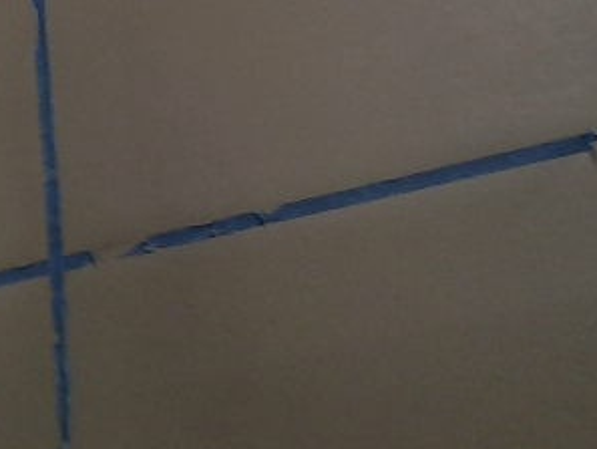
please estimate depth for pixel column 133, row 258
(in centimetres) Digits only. 53.7
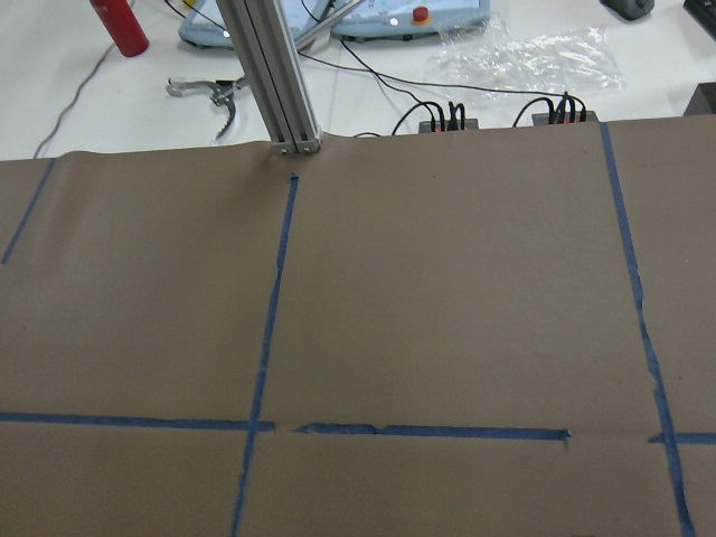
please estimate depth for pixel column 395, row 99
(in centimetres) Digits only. 89.1
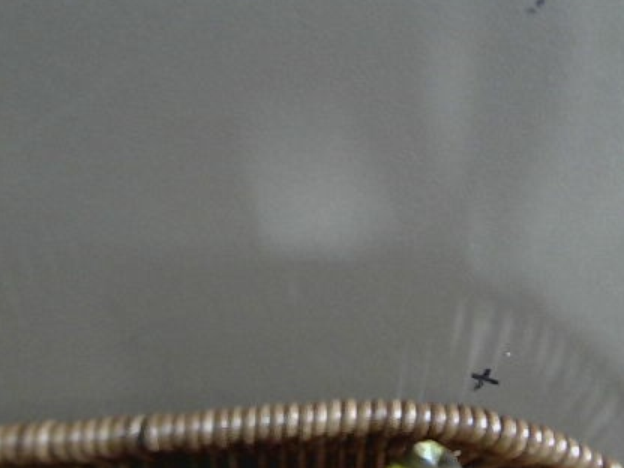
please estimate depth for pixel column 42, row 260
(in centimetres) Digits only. 19.0
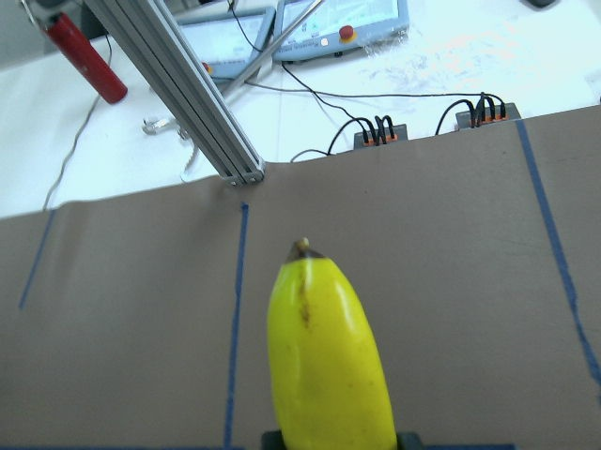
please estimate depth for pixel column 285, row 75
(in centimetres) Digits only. 94.5
